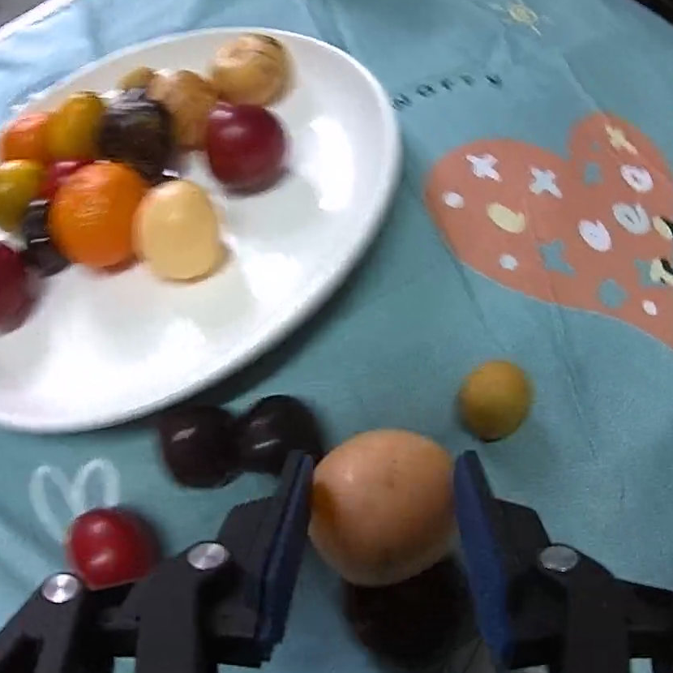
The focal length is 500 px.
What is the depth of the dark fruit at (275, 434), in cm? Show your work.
Physical span ≈ 2.7 cm
Opposite edges: (237, 446), (317, 422)
Span in the image = √((317 − 237)² + (446 − 422)²) = 84 px
Depth = focal length × physical span ÷ span in the image = 500 × 2.7 ÷ 84 = 16.1 cm
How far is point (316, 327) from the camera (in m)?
0.189
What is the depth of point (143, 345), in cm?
18.1
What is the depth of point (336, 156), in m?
0.223
